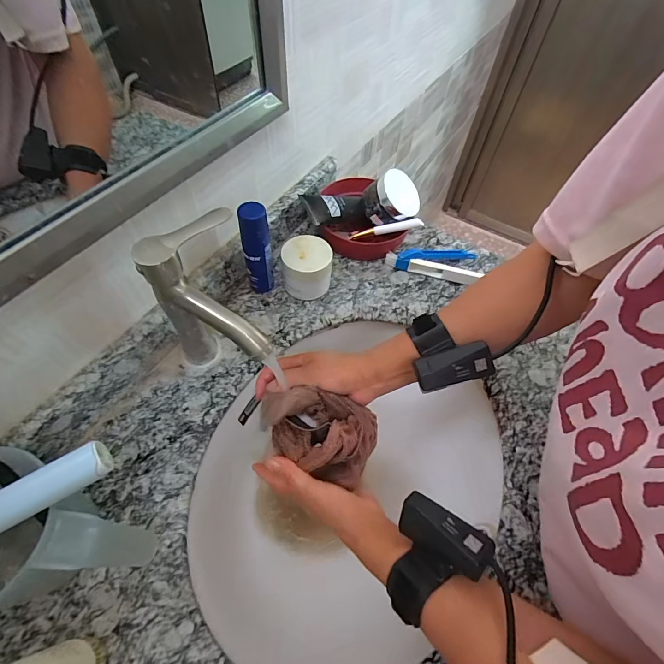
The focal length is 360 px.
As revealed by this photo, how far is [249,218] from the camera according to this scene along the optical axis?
0.398 meters

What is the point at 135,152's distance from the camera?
683 mm

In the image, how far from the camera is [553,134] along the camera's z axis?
1599 millimetres

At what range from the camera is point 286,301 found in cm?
49.7

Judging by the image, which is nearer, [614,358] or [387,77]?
[614,358]

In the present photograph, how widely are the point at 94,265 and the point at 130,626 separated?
30.7cm

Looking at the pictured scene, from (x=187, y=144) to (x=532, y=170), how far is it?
188.7 cm

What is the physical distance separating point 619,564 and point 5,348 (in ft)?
1.408

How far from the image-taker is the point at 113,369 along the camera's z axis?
1.220 feet

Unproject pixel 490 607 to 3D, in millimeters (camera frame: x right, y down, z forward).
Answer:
(111, 192, 252)

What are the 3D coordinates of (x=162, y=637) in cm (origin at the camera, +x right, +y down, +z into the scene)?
(-14.0, 25.2, 29.8)

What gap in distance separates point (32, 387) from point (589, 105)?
6.639 ft

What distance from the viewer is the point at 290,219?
550 millimetres

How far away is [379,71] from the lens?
622mm

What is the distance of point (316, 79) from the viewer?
1.551ft

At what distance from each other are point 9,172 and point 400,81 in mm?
715

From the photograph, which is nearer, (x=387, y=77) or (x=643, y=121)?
(x=643, y=121)

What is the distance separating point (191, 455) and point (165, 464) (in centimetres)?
2.6

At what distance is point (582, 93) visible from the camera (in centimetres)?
145.7

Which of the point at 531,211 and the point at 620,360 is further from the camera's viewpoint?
the point at 531,211

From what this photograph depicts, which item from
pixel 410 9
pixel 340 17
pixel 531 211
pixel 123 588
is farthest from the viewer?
pixel 531 211

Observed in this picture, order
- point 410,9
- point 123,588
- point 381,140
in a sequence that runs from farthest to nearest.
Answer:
1. point 381,140
2. point 410,9
3. point 123,588

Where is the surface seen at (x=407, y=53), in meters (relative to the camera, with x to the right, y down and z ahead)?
(0.142, -0.526, 0.683)
